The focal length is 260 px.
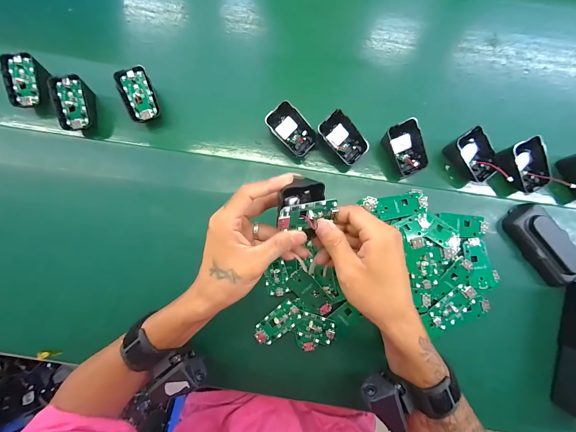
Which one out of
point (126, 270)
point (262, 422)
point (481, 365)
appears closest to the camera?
point (481, 365)

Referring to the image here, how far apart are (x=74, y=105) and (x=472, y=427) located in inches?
23.87

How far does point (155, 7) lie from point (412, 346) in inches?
23.22

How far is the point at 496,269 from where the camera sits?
35.0cm

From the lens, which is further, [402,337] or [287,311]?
[287,311]

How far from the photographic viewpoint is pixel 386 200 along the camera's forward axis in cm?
35.2

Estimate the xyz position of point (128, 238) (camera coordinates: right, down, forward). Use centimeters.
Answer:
(-46.7, 6.5, 77.0)

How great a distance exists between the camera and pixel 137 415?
59.3 centimetres

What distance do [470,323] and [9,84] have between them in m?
0.702

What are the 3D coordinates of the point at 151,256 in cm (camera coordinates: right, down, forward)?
(-42.9, 12.7, 82.4)

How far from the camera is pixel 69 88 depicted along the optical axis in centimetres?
36.0

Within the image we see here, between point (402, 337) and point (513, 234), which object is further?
point (513, 234)

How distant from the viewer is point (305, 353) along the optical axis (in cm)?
33.3

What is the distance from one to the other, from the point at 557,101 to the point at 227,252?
1.705ft

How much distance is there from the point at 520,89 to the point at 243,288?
1.595 ft

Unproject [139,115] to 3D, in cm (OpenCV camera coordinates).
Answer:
(-20.8, -14.1, 36.7)

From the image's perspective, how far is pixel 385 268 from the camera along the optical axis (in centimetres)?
23.0

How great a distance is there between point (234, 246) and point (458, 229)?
0.295 metres

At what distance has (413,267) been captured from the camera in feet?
1.099

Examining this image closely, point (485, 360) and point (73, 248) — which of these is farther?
point (73, 248)

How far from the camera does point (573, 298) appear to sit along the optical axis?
1.096 ft

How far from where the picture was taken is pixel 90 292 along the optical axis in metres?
0.716

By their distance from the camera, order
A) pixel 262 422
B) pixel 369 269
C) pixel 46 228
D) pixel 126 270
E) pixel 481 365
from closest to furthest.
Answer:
pixel 369 269, pixel 481 365, pixel 262 422, pixel 46 228, pixel 126 270
